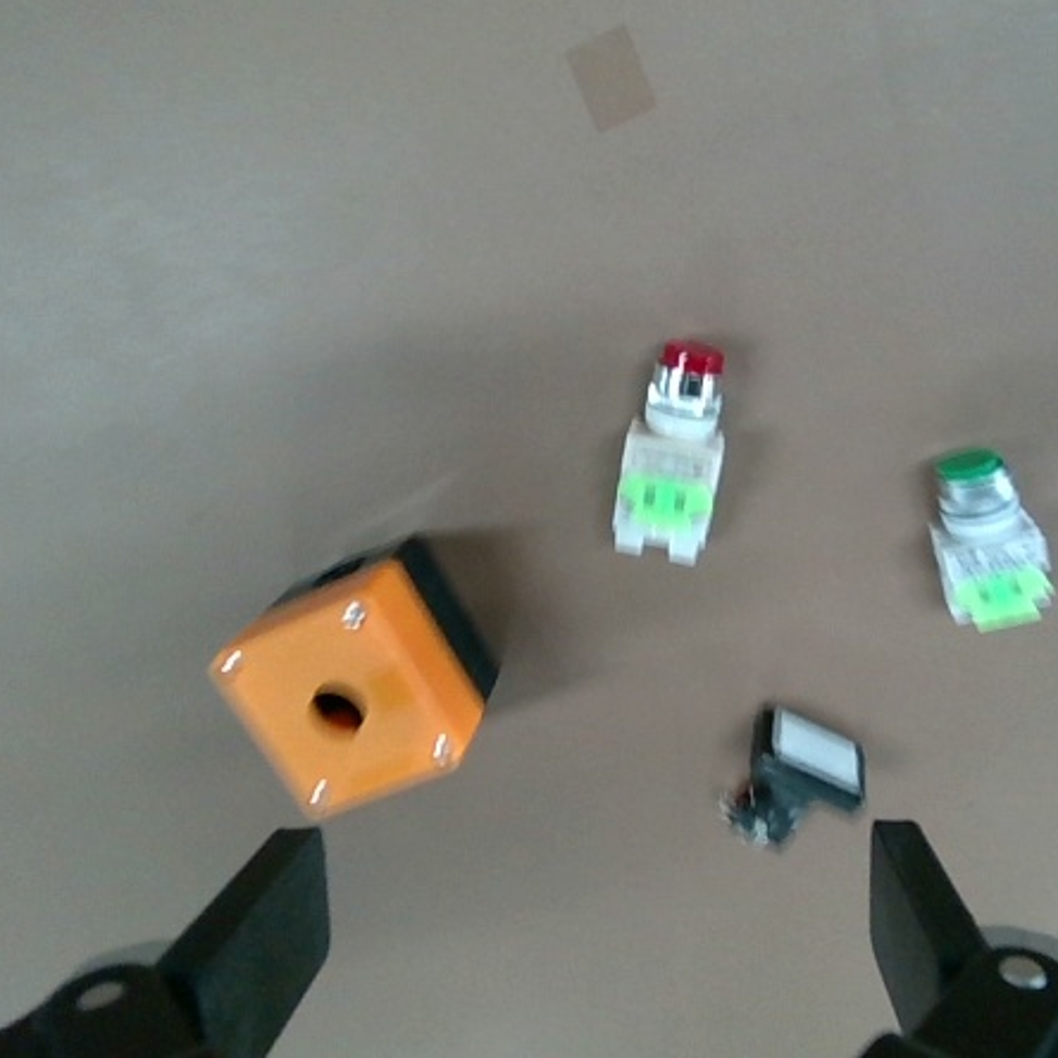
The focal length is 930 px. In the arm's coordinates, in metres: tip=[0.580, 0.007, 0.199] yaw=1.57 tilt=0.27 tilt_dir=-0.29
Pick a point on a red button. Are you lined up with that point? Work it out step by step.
Red button: at (673, 451)
Where the gripper would land: (676, 482)
Error right in the image ≈ -0.001 m
Error up in the image ≈ 0.012 m
Image right, in the arm's axes = (cos(yaw), sin(yaw)) = (cos(1.57), sin(1.57)) = (0.001, 1.000)
Image up, in the arm's axes = (-sin(yaw), cos(yaw)) = (-1.000, 0.001)
Move = error right × image right + error up × image up = -0.001 × (0.001, 1.000) + 0.012 × (-1.000, 0.001) = (-0.012, -0.001) m
Goal = tip + move = (0.580, 0.007) + (-0.012, -0.001) = (0.568, 0.006) m
Length of the move = √((-0.012)² + (-0.001)²) = 0.012 m
Lined up (within 0.02 m)? 0.012 < 0.02, so yes
